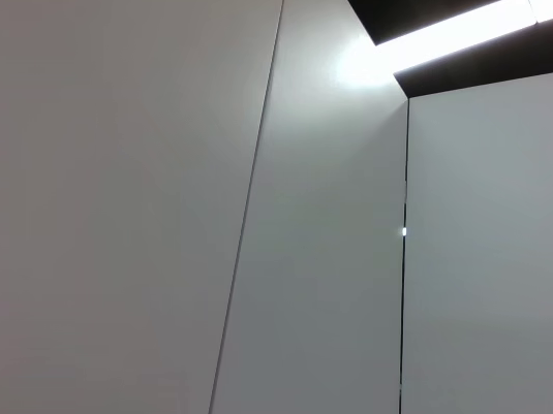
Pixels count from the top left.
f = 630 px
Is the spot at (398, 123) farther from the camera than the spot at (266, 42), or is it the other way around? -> the spot at (398, 123)
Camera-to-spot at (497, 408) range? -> 80.6 cm
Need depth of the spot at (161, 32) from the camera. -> 56.2 cm
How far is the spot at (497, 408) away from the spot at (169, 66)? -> 58.9 cm
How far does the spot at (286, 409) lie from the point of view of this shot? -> 62.8 cm
